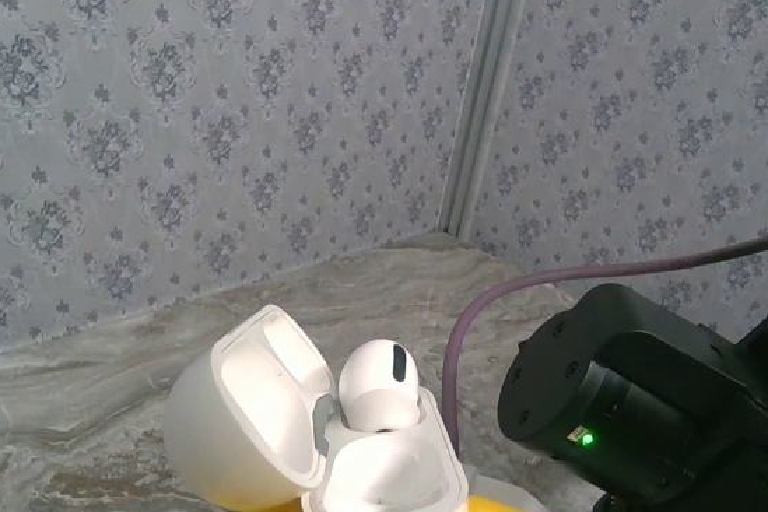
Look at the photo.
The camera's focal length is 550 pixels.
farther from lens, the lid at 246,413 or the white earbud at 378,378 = white earbud
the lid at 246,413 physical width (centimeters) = 2
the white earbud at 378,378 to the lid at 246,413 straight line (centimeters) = 3
